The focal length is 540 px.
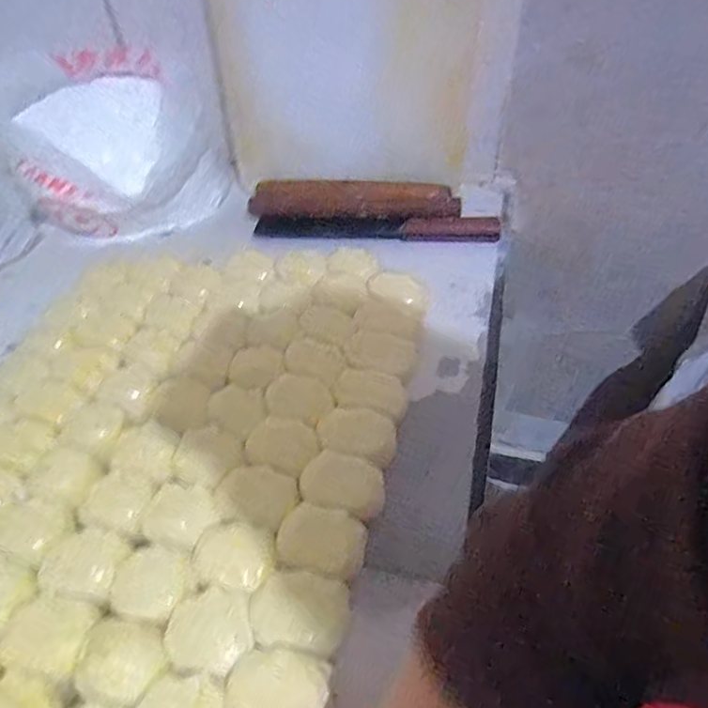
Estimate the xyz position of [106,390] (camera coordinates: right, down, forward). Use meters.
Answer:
(-0.221, 0.032, 0.492)

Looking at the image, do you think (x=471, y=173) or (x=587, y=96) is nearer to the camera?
(x=587, y=96)

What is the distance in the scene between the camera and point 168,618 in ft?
1.22

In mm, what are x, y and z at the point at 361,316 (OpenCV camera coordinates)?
(7, -37, 534)

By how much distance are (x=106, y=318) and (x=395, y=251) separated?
0.33m

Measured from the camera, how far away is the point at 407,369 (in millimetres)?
495

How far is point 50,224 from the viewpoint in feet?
2.32

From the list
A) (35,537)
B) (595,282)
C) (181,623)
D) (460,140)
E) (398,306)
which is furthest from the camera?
(595,282)

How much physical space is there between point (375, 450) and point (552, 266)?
0.54m

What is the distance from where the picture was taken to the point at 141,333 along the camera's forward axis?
539mm

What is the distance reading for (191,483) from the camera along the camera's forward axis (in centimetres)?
43.4

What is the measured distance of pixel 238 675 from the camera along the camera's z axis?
0.35 m

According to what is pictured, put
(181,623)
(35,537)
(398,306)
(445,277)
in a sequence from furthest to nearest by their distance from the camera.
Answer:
(445,277)
(398,306)
(35,537)
(181,623)

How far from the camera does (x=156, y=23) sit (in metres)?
0.67

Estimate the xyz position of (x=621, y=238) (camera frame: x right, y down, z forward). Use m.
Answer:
(0.392, -0.170, 0.778)

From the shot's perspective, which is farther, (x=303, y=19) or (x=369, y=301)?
(x=303, y=19)

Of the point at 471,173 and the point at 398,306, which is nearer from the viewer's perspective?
the point at 398,306

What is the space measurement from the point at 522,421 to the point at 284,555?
856mm

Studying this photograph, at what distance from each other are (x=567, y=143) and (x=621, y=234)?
0.603 ft

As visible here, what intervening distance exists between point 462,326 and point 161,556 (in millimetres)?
349

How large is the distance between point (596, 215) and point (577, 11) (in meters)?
0.26

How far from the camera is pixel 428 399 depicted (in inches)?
19.68

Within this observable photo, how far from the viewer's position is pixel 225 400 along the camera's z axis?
0.48m
